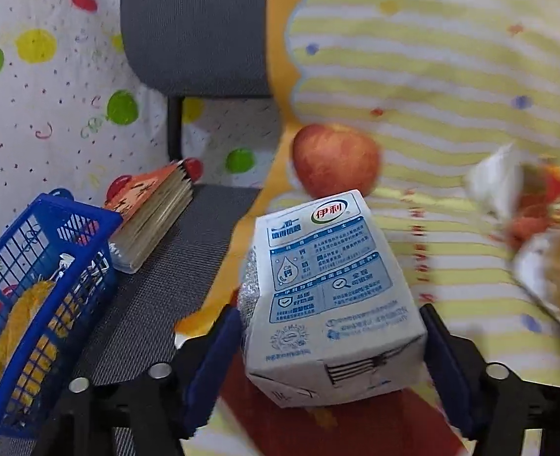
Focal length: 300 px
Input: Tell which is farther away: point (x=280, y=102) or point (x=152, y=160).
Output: point (x=152, y=160)
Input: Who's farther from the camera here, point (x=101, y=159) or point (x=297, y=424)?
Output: point (x=101, y=159)
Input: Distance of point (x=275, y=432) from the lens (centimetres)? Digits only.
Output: 11.7
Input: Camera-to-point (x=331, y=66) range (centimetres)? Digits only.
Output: 22.6
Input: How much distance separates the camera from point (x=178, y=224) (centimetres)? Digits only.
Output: 25.0
